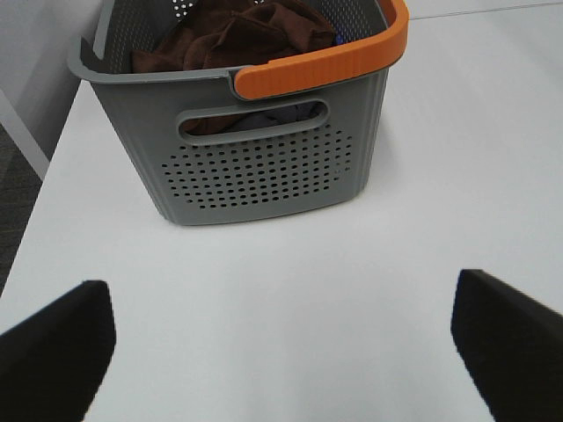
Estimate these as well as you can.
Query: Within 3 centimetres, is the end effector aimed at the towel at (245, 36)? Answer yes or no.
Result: No.
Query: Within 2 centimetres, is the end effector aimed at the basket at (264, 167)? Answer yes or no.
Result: No.
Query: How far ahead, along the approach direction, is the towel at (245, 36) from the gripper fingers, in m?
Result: About 0.405 metres, forward only.
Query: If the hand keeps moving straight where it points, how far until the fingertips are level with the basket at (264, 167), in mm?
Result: Around 266 millimetres forward.
